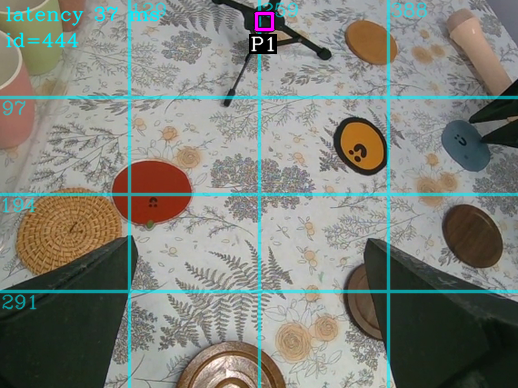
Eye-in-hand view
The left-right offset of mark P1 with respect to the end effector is 15 millimeters right.
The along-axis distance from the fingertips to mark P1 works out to 411 millimeters.
